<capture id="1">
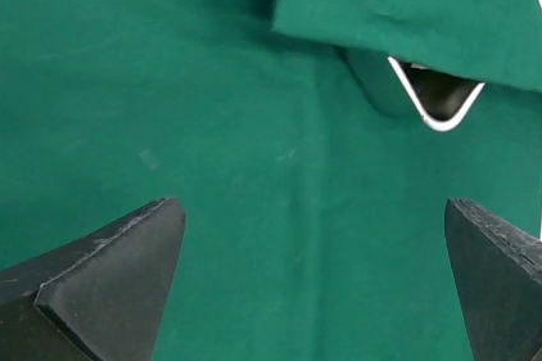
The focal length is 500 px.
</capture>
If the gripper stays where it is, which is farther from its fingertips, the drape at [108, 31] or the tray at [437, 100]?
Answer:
tray
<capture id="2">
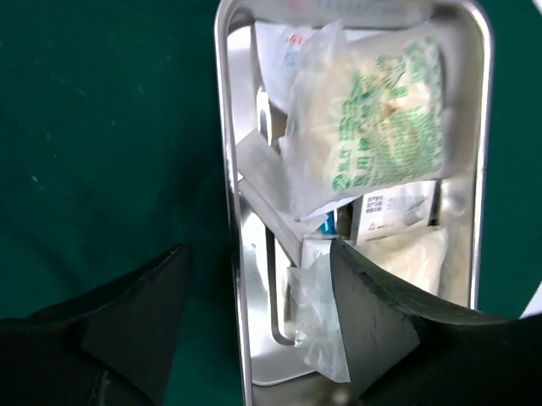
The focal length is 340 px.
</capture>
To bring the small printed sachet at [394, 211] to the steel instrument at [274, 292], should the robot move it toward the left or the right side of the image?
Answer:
left
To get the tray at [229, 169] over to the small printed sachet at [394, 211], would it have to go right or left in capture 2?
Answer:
right
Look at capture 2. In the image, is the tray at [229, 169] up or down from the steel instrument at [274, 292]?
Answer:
up
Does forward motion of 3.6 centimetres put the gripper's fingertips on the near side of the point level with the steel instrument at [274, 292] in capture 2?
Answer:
no
